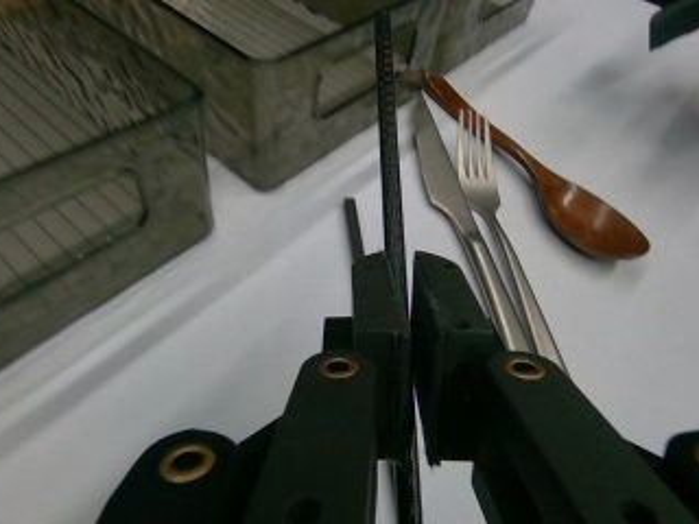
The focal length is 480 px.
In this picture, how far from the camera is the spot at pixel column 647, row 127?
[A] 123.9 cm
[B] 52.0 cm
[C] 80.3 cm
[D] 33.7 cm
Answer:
[D]
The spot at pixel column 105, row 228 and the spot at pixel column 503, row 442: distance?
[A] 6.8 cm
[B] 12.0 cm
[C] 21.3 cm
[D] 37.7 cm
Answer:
[C]
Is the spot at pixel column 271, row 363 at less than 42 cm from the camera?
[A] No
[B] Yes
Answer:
[B]
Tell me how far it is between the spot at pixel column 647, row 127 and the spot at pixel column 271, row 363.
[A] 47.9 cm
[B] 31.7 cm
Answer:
[B]
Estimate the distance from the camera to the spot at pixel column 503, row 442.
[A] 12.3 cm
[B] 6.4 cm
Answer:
[B]
